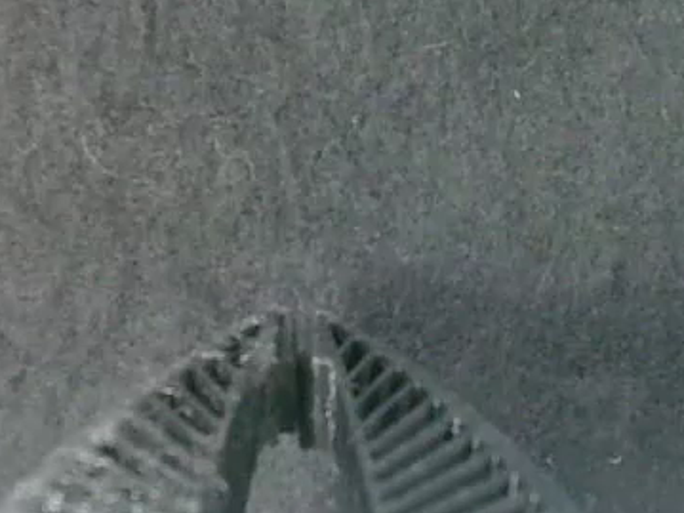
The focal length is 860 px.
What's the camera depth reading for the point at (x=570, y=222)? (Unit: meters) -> 0.135 m
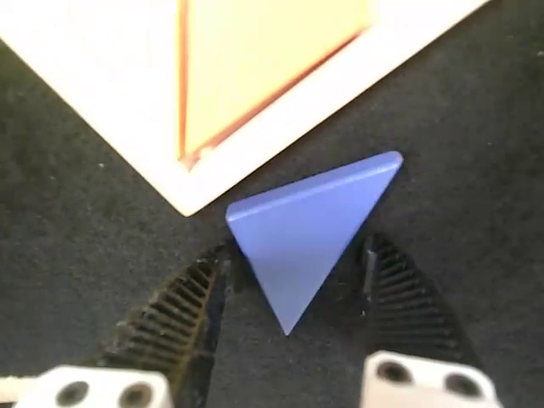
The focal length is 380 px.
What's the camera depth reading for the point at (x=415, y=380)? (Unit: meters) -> 0.073 m
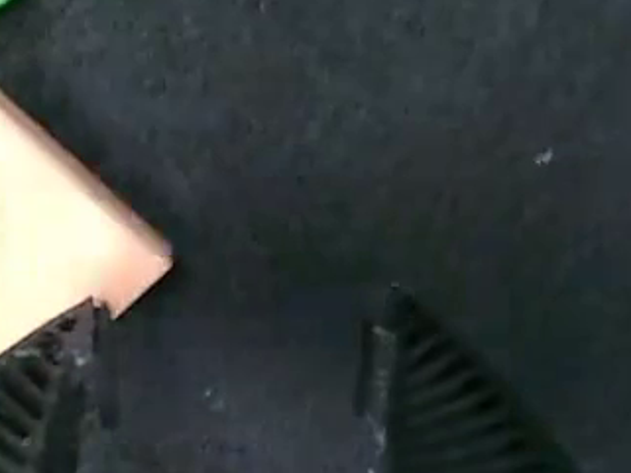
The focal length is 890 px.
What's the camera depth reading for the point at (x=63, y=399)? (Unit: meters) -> 0.106 m
